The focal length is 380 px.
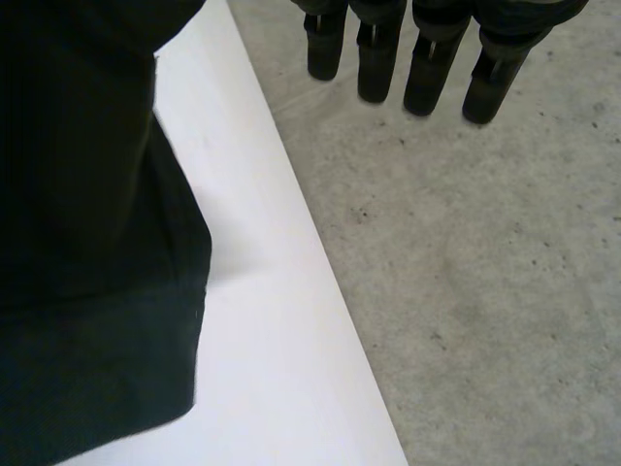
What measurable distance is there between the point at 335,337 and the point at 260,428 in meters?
0.226

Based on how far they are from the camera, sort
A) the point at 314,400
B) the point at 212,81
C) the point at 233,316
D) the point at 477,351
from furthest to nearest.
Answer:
1. the point at 477,351
2. the point at 212,81
3. the point at 314,400
4. the point at 233,316

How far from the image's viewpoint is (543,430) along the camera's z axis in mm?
501

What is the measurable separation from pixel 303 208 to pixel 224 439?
38.4cm

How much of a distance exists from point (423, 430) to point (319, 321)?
262 mm

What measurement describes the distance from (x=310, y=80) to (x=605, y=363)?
1.840 feet

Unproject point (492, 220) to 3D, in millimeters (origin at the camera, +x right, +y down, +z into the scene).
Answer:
(251, -12, 517)

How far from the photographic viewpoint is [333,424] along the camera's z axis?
36.5 centimetres

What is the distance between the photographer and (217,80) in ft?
1.441

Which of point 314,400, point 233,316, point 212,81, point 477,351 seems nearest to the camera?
point 233,316

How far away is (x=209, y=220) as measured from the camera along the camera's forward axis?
30.0 cm

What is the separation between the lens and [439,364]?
0.541 metres

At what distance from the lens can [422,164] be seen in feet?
1.785

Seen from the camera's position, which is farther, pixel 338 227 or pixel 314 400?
pixel 338 227

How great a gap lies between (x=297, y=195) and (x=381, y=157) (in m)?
0.136

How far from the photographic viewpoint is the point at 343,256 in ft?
1.913

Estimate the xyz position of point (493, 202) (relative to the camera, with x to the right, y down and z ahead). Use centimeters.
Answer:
(25.2, -3.7, 51.6)

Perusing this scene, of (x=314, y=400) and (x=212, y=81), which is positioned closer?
(x=314, y=400)

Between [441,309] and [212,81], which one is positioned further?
[441,309]

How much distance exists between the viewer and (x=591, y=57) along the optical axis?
1.570ft

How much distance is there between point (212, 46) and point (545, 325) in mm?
559

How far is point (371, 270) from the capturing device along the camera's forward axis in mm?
570

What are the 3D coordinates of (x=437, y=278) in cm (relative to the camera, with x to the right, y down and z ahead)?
(18.4, 6.8, 54.0)
